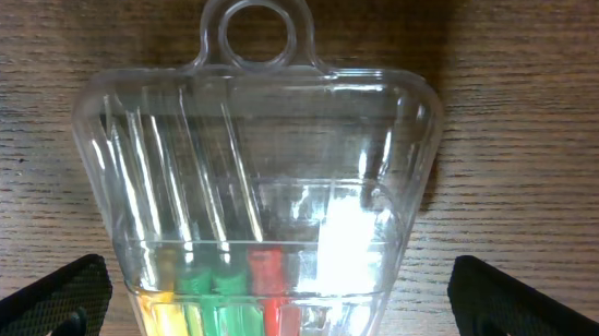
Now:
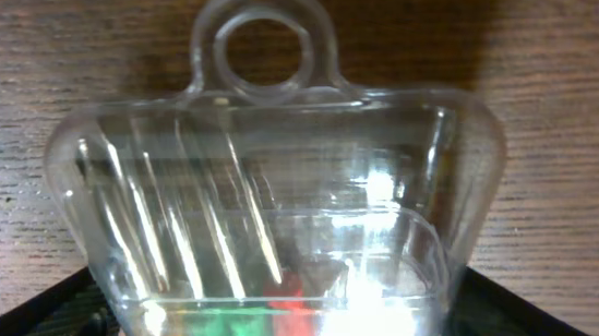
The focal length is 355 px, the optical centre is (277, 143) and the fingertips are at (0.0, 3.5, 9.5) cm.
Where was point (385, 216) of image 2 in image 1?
[353, 184]
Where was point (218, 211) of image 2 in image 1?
[210, 176]
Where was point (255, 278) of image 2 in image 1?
[239, 235]
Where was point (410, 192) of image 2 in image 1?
[372, 164]
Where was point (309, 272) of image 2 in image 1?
[286, 238]
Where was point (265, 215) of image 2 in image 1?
[250, 180]
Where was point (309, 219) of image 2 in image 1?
[288, 188]
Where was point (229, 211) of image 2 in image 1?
[219, 178]
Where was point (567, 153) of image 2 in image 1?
[503, 136]
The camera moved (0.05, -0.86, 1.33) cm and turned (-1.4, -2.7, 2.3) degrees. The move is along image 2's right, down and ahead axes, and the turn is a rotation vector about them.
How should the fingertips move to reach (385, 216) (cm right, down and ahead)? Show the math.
Match in image 1: (353, 184)
Lens distortion: small
Corrected for the turn = (353, 184) rotated by (1.4, 2.7, -2.3) degrees = (372, 172)
Disparity in y = 172 − 216 = -44 px
Pixels from centre = 172 − 143 = 29 px
Depth = (focal length × move down − pixels from centre × move ahead) ÷ disparity = (355 × (-0.86) − 29 × 1.33) ÷ (-44) = (-305.3 − 38.57) ÷ (-44) = -343.87 ÷ (-44) = 7.8 cm
Right of the camera = (x − centre x) × depth ÷ focal length = (385 − 277) × 7.8 ÷ 355 = 2.4 cm
Down from the camera = (y − centre y) × depth ÷ focal length = (216 − 143) × 7.8 ÷ 355 = 1.6 cm
Offset = (right, down, depth) − fingertips = (2.4, 1.6, 7.8) − (0.0, 3.5, 9.5) = (2.4, -1.9, -1.7) cm
Between the fingers? no
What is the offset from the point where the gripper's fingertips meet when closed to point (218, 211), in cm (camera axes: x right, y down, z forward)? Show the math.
Match in image 1: (210, 176)
Lens distortion: small
Corrected for the turn = (210, 176) rotated by (1.4, 2.7, -2.3) degrees = (228, 169)
Disparity in y = 169 − 211 = -42 px
Pixels from centre = 169 − 143 = 26 px
Depth = (focal length × move down − pixels from centre × move ahead) ÷ disparity = (355 × (-0.86) − 26 × 1.33) ÷ (-42) = (-305.3 − 34.58) ÷ (-42) = -339.88 ÷ (-42) = 8.1 cm
Right of the camera = (x − centre x) × depth ÷ focal length = (218 − 277) × 8.1 ÷ 355 = -1.3 cm
Down from the camera = (y − centre y) × depth ÷ focal length = (211 − 143) × 8.1 ÷ 355 = 1.6 cm
Offset = (right, down, depth) − fingertips = (-1.3, 1.6, 8.1) − (0.0, 3.5, 9.5) = (-1.3, -1.9, -1.4) cm
Between the fingers? no
